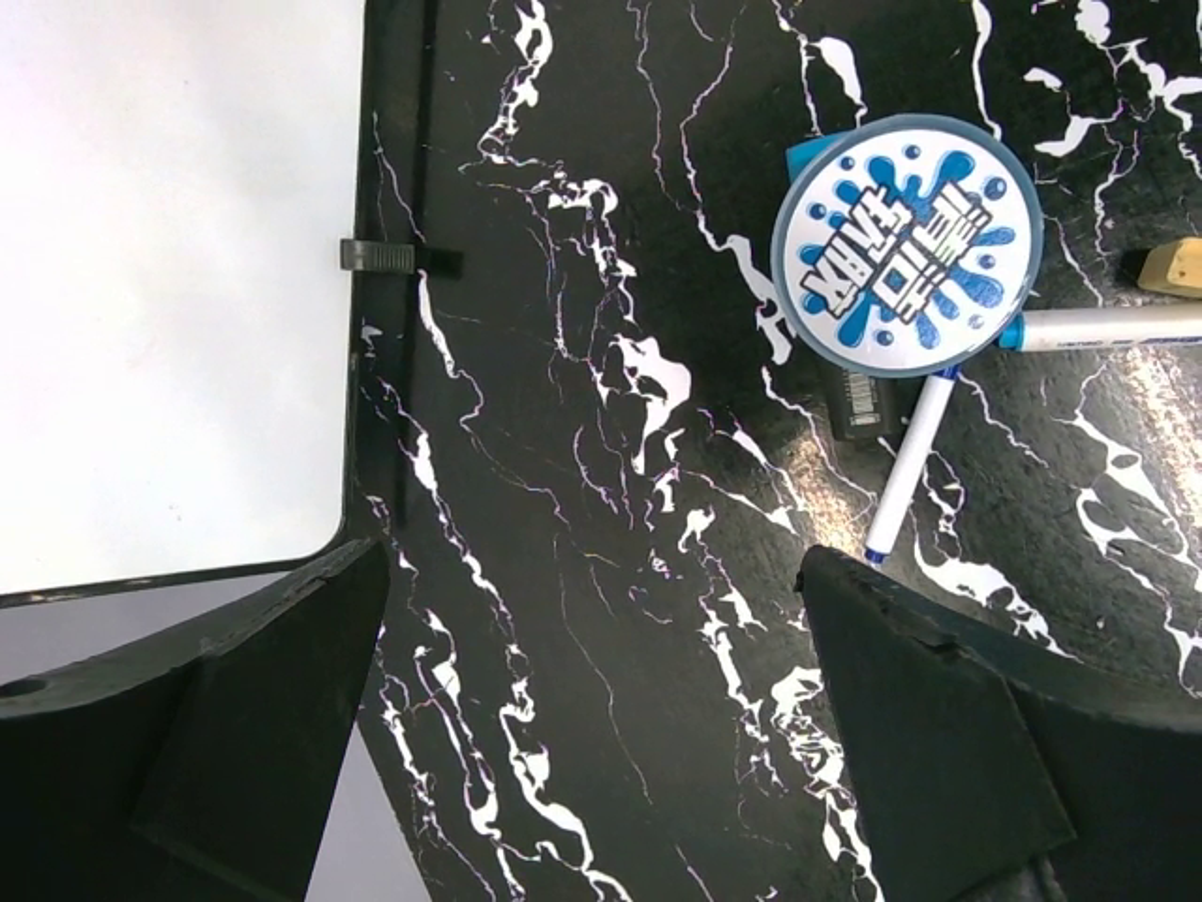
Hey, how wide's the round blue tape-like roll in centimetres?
6.3 cm
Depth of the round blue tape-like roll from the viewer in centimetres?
18.2 cm
